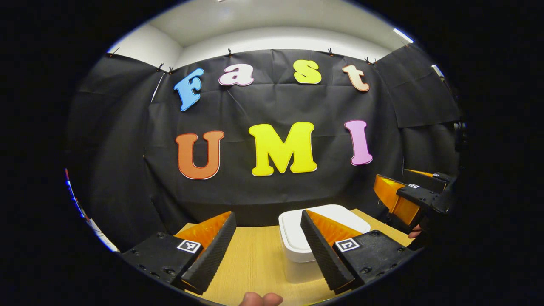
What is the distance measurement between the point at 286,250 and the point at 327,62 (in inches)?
42.69

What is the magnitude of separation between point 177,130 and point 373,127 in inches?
45.27

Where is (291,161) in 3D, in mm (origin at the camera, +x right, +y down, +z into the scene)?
(103, 36, 658)

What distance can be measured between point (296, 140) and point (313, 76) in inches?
18.42

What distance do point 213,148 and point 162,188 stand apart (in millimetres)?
433

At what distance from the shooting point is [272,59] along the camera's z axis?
62.9 centimetres

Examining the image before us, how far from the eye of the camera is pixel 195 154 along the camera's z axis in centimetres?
62.9

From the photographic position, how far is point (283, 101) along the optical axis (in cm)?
65.0

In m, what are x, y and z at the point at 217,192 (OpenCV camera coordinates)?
(-0.266, 0.209, 0.625)

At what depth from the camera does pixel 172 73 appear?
0.607 m

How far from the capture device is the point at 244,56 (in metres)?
0.631

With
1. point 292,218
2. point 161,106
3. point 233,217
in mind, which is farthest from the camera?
point 161,106

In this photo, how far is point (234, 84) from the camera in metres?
0.640

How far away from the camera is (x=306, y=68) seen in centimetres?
64.4

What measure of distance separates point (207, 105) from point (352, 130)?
32.05 inches

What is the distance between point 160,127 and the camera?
593 mm

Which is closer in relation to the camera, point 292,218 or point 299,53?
point 292,218

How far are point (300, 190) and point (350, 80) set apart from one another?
848mm

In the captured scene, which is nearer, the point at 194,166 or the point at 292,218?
the point at 292,218

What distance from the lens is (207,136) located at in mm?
633

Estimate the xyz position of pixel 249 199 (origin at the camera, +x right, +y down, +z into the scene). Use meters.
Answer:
(-0.100, 0.248, 0.639)

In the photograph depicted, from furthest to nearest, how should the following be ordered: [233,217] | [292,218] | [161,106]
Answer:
1. [161,106]
2. [292,218]
3. [233,217]

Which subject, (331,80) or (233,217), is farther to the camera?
(331,80)
